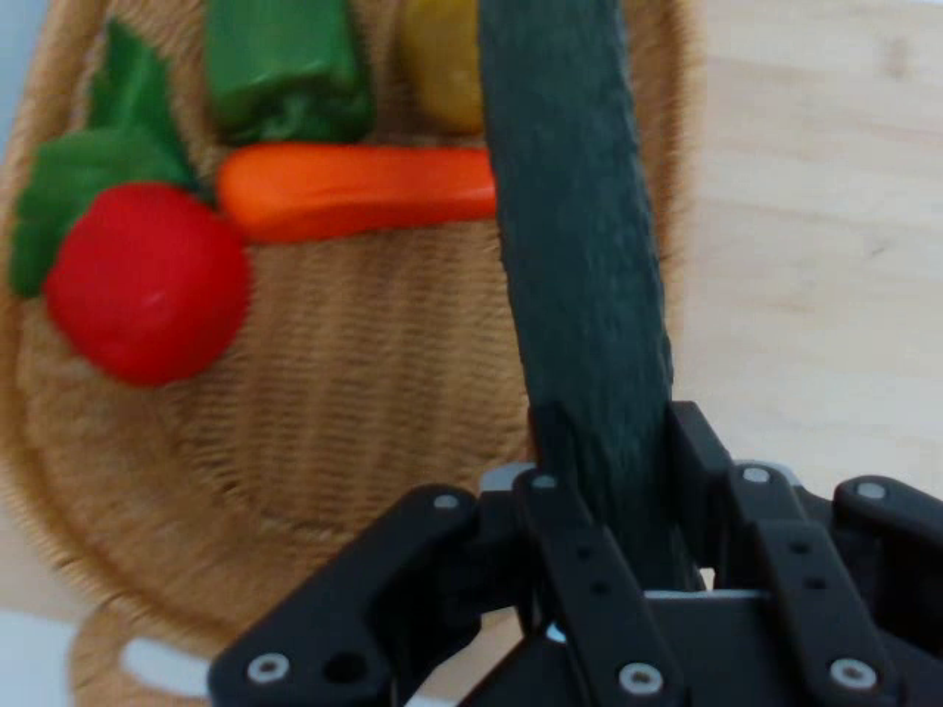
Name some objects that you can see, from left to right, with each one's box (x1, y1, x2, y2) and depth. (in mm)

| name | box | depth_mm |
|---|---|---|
| wicker basket | [0, 0, 694, 704] | 391 |
| green leaf | [9, 127, 192, 298] | 354 |
| red tomato | [44, 184, 250, 386] | 333 |
| green leaf | [87, 21, 197, 187] | 383 |
| green bell pepper | [205, 0, 376, 144] | 362 |
| orange carrot | [217, 143, 497, 243] | 375 |
| yellow vegetable | [399, 0, 483, 134] | 372 |

